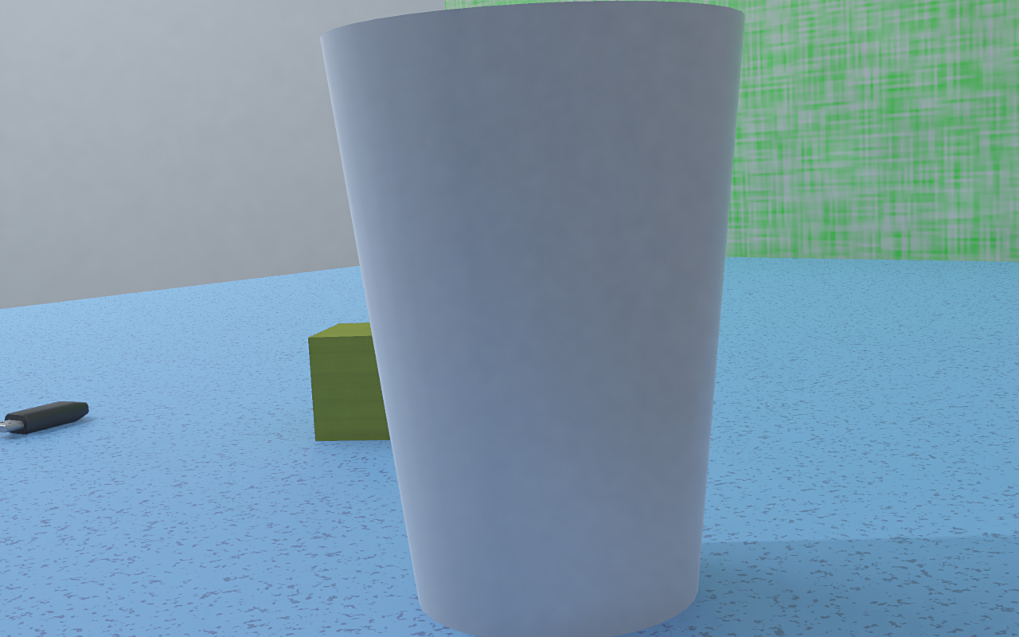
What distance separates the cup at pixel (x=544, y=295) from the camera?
Its depth is about 19.2 cm.
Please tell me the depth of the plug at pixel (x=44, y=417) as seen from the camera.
Somewhere near 40.6 cm.
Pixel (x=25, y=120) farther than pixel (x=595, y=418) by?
Close to 263.6 cm.
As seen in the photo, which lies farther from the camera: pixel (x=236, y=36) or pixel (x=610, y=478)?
Pixel (x=236, y=36), by depth.
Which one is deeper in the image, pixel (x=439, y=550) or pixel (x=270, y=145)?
Pixel (x=270, y=145) is further away.
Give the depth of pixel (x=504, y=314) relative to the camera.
Estimated at 19.3 cm.
